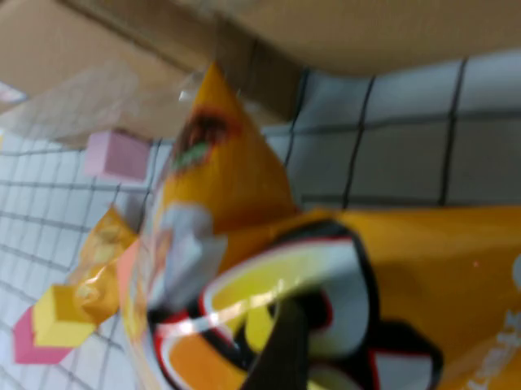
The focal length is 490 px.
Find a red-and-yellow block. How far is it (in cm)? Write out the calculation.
Location: (60, 324)
Endpoints: (64, 285), (64, 347)
Apparent size = 347 - 285 = 62 px
Actual size ≈ 4.8 cm
Distance from the camera = focal length * actual size / apparent size = 490 * 4.8 / 62 = 37.9 cm
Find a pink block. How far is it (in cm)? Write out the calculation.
Location: (28, 353)
Endpoints: (15, 325), (52, 364)
Apparent size = sqrt((52 - 15)^2 + (364 - 325)^2) = 54 px
Actual size ≈ 4.4 cm
Distance from the camera = focal length * actual size / apparent size = 490 * 4.4 / 54 = 39.9 cm
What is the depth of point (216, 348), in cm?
12.4
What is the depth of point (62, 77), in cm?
27.5
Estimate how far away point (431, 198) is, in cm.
21.7
